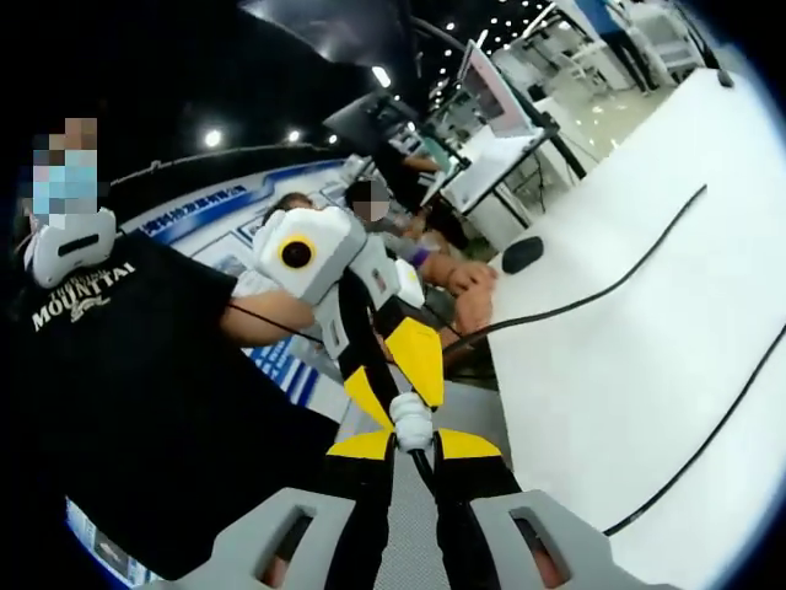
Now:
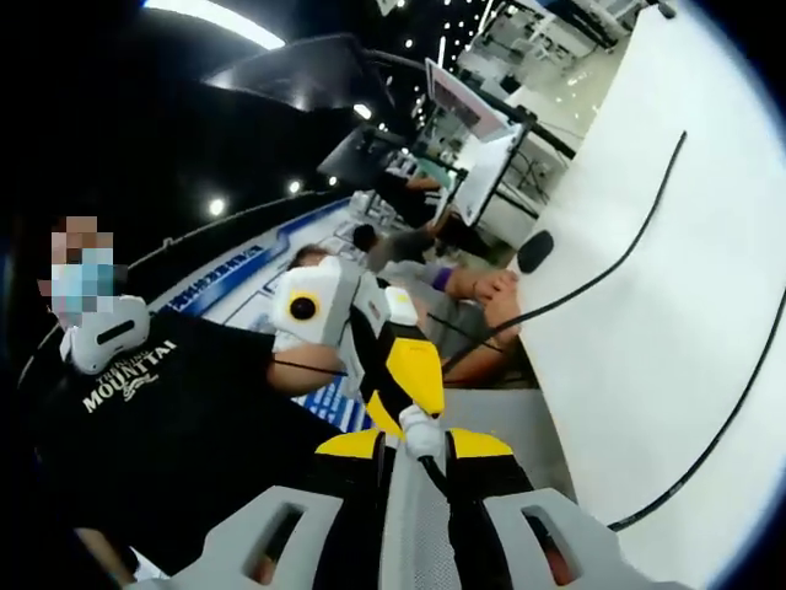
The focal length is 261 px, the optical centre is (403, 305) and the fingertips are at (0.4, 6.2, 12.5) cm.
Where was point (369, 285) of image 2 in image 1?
[375, 251]
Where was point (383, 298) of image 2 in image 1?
[393, 269]
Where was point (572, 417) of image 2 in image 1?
[530, 426]
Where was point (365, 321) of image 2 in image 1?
[362, 288]
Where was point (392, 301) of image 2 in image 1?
[403, 276]
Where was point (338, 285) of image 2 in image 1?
[342, 241]
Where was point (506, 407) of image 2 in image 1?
[463, 402]
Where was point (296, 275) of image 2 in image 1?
[299, 218]
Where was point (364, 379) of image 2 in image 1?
[346, 350]
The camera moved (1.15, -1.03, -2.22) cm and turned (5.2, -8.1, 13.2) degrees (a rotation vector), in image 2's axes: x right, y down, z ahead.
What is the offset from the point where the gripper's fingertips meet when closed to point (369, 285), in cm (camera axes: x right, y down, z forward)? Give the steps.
In image 1: (375, 251)
Lens distortion: too large to triangulate
Depth by eye ≈ 19.6 cm
Right of the camera = (x - centre x) * depth / focal length = (369 - 403) * 19.6 / 261 = -2.6 cm
Down from the camera = (y - centre y) * depth / focal length = (285 - 305) * 19.6 / 261 = -1.5 cm
Offset = (right, down, depth) - fingertips = (-2.6, -1.5, 19.6) - (0.4, 6.2, 12.5) = (-3.0, -7.7, 7.1) cm
Would closing now pinch that exact spot? no
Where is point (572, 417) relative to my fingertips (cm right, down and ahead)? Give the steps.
In image 1: (530, 426)
Lens distortion: too large to triangulate
Depth by eye ≈ 24.2 cm
Right of the camera ≈ 20.2 cm
Down from the camera ≈ 13.4 cm
Offset = (right, down, depth) - fingertips = (20.2, 13.4, 24.2) - (0.4, 6.2, 12.5) = (19.8, 7.2, 11.7) cm
Would closing now pinch that exact spot? no
